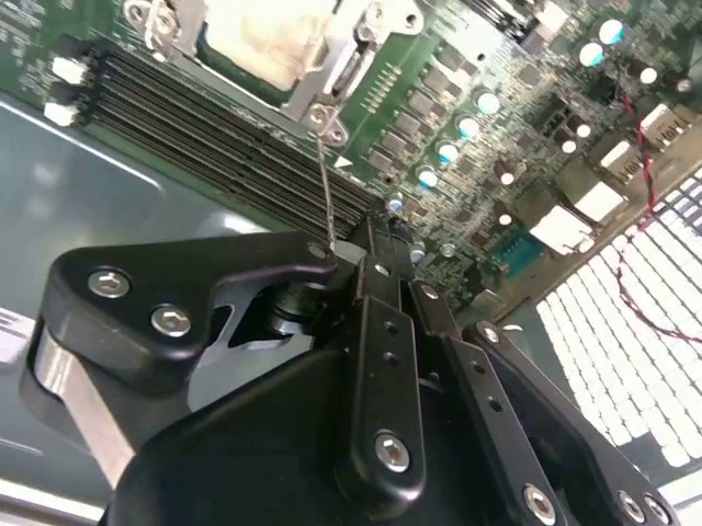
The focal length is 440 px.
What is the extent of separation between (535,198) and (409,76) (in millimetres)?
80

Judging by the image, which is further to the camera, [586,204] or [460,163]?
[460,163]

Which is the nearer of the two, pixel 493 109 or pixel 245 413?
pixel 245 413

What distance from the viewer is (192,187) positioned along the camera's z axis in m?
0.216

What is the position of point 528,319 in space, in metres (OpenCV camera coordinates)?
(0.085, 0.028, 0.205)

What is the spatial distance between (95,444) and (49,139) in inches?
7.10

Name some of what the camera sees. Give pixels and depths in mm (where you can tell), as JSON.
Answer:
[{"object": "silvery cpu cover", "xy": [368, 33], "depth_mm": 170}, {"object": "thin wire locking lever", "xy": [326, 181]}]

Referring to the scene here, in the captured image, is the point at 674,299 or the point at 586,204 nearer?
the point at 674,299

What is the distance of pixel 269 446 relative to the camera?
2.43 inches

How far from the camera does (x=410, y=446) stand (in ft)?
0.211

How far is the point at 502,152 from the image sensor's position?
0.653ft

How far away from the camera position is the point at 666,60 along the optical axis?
17.2 centimetres

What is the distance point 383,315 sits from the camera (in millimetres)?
95

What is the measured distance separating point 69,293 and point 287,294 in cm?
4.9

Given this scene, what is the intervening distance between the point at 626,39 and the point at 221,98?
0.549ft

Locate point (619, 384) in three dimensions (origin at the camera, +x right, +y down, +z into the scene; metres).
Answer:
(0.095, 0.043, 0.152)

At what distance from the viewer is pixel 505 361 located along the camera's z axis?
0.108 m

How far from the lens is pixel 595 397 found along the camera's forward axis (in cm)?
15.8
